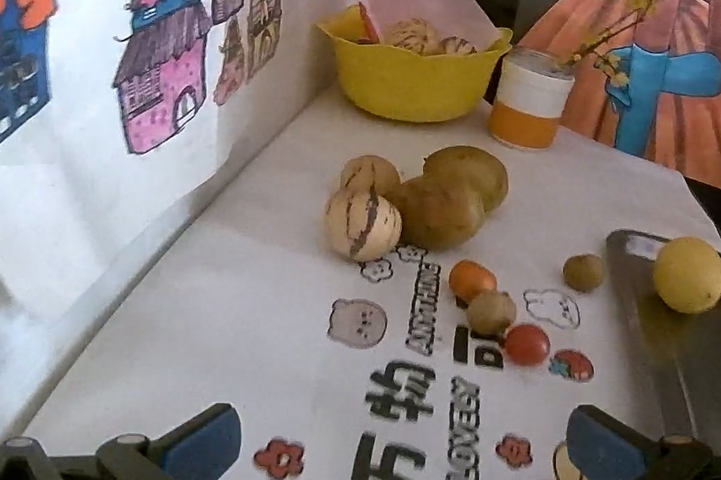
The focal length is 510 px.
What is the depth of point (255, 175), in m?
0.396
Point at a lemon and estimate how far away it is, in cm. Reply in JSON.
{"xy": [688, 274], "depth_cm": 32.4}
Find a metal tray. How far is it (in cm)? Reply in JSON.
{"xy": [719, 371], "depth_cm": 30.1}
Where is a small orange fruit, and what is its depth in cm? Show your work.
Location: (470, 277)
Edge pixels: (451, 288), (488, 270)
Size in the image = √((488 − 451)² + (288 − 270)²) = 41 px
Real size ≈ 2.5 cm
Depth = focal length × real size ÷ size in the image = 510 × 2.5 ÷ 41 = 31.1 cm
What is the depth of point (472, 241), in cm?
37.7
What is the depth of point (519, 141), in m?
0.541
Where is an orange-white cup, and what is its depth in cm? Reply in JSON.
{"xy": [531, 97], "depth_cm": 50.7}
